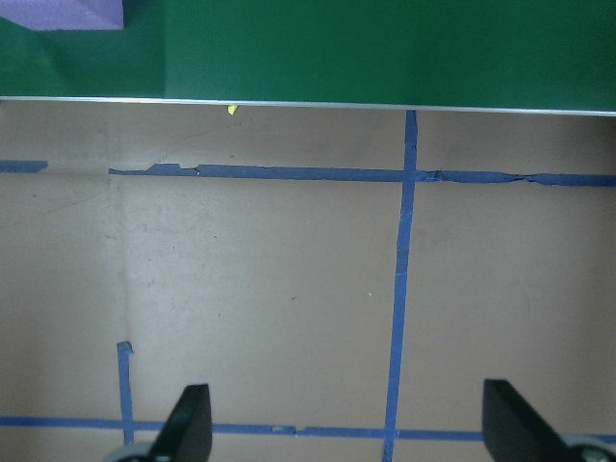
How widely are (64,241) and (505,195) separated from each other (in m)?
0.38

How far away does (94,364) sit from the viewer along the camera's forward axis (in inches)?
16.14

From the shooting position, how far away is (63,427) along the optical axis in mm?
424

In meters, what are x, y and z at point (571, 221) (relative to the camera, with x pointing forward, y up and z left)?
(0.379, 0.007, -0.221)

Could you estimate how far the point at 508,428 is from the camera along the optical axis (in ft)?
0.41

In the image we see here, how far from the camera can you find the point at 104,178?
0.38m

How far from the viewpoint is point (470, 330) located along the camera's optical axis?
40.0cm

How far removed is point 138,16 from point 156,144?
0.366 feet

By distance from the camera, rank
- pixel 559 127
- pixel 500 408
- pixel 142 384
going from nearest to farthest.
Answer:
1. pixel 500 408
2. pixel 559 127
3. pixel 142 384

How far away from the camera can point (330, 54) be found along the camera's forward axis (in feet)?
0.93

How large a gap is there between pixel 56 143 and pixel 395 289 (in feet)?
1.03

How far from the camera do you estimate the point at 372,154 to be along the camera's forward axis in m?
0.37

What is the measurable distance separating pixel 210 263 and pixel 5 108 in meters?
0.21

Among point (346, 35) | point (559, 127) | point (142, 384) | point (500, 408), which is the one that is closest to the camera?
point (500, 408)

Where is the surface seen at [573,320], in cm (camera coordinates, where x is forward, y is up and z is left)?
(39.7, -8.1, -23.4)

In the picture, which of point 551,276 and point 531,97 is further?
point 551,276

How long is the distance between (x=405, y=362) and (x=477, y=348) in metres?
0.07

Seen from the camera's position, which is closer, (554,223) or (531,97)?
(531,97)

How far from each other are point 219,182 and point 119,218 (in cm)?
9.3

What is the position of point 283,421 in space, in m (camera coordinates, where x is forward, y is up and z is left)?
(0.420, -0.180, 0.027)

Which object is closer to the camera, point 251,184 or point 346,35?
point 346,35

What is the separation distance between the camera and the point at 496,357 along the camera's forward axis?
405 millimetres

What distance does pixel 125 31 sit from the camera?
0.28 meters
